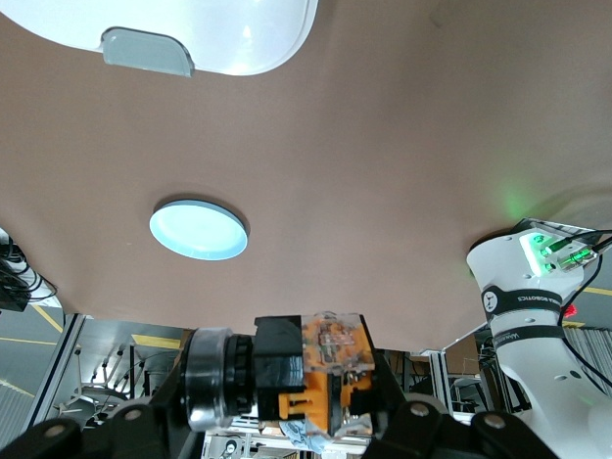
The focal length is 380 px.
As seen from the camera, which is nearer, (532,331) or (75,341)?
(532,331)

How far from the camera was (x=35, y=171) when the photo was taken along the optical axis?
61.9 centimetres

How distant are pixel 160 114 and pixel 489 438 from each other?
0.530m

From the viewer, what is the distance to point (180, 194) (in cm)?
65.1

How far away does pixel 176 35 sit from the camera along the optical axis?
0.881 feet

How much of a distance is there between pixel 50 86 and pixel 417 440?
1.903 ft

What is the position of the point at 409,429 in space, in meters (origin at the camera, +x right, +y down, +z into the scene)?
(0.028, 0.053, 0.100)

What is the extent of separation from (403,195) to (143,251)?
55.5 centimetres

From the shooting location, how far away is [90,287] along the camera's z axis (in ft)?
3.196

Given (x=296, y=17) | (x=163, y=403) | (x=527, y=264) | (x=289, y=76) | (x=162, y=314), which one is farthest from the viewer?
(x=162, y=314)

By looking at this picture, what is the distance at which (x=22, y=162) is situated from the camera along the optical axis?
0.603 meters

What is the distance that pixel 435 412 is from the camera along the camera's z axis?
0.109 m

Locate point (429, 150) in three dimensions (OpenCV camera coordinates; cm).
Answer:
(17.9, -11.5, 55.0)

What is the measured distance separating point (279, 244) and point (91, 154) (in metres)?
0.365

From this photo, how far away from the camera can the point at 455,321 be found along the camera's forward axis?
3.490 feet

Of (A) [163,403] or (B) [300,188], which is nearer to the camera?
(A) [163,403]

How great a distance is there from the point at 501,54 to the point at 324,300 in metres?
0.696

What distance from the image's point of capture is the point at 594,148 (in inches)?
20.96

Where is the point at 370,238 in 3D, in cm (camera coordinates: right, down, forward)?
(12.6, 1.7, 73.8)

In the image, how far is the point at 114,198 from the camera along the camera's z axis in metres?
0.669

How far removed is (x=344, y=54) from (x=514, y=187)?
36.3 cm

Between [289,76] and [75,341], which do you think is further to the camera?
[75,341]

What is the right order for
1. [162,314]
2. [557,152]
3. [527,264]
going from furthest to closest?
[162,314], [527,264], [557,152]
